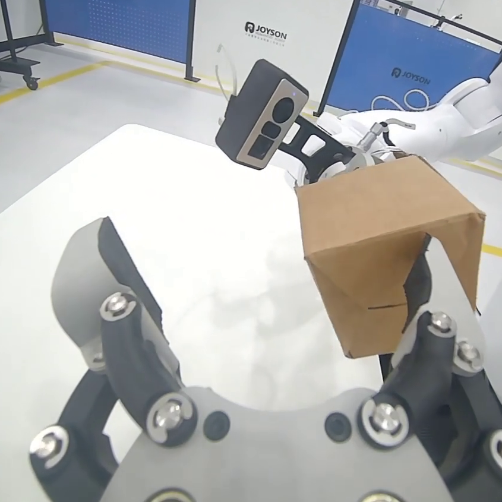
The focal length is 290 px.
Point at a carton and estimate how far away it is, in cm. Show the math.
Location: (387, 227)
Edge pixels: (313, 280), (485, 221)
Apparent size = sqrt((485 - 313)^2 + (280 - 221)^2) = 182 px
True size ≈ 8.5 cm
Depth = focal length * true size / apparent size = 290 * 8.5 / 182 = 13.5 cm
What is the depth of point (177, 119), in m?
2.175
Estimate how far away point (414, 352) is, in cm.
7.5
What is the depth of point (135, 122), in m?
1.980
